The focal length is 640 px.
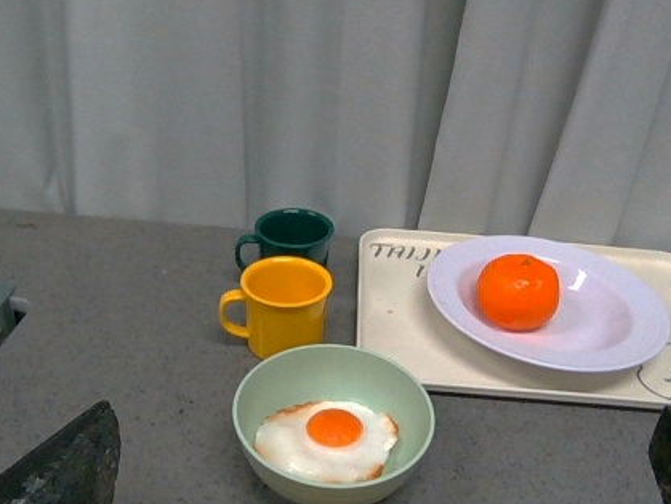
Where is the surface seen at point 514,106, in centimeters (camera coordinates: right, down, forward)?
(18.4, -14.8, 67.5)

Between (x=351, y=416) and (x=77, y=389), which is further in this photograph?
(x=77, y=389)

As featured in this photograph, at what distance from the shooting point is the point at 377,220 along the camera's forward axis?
0.75 metres

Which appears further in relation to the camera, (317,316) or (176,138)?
(176,138)

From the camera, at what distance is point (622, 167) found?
69.2 centimetres

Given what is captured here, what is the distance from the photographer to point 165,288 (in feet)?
2.10

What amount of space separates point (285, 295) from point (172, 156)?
0.26m

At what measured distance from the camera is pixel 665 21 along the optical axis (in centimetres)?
61.6

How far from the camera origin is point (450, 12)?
0.65 metres

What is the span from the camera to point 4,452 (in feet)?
1.43

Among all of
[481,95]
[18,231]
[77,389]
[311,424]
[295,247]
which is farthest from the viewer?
[18,231]

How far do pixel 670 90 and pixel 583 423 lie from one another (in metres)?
0.37

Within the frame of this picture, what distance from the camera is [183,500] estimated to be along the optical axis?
16.01 inches

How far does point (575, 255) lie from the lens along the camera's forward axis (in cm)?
69.5

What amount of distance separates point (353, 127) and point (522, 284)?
0.815ft

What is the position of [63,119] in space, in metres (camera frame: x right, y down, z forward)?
(-0.305, -0.148, 0.721)

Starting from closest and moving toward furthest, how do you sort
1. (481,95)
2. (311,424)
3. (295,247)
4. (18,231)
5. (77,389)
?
(311,424) < (77,389) < (295,247) < (481,95) < (18,231)

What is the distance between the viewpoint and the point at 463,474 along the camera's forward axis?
0.45 meters

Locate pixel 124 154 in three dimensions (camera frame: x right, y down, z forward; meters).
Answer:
(-0.238, -0.109, 0.727)

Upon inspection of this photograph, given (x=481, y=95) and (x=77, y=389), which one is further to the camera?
(x=481, y=95)

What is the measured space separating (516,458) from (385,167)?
1.175ft

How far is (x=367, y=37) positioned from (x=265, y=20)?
105 millimetres

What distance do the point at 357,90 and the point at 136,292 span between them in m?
0.30
